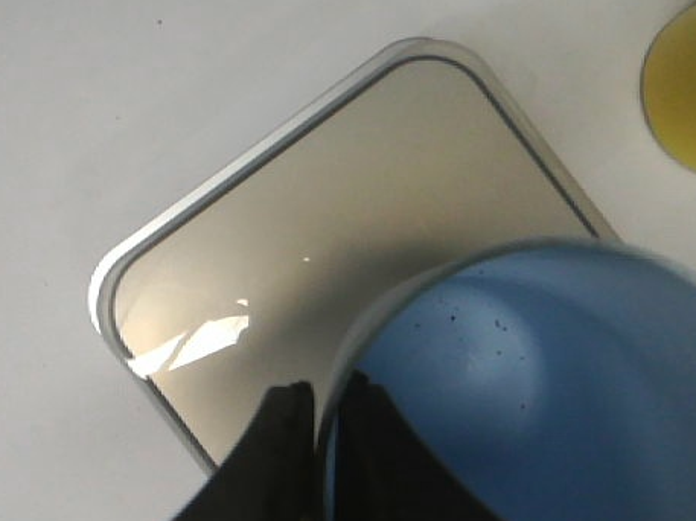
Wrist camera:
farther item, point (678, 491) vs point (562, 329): point (562, 329)
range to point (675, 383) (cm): 15.8
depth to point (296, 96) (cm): 25.4
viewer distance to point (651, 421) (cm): 16.1
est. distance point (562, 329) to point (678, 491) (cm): 4.3
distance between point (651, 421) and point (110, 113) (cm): 18.8
